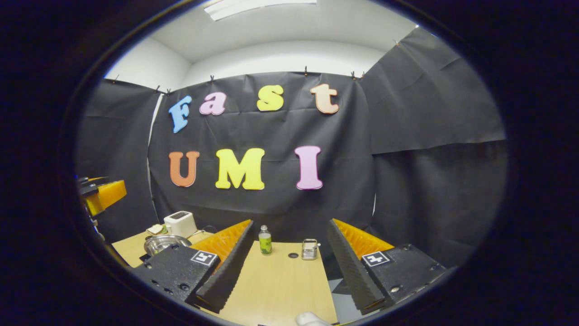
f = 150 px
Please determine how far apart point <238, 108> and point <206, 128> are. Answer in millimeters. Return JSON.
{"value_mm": 298}
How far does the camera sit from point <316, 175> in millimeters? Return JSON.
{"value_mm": 913}
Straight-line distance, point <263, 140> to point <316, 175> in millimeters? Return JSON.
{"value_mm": 443}
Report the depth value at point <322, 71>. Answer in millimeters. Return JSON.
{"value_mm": 949}
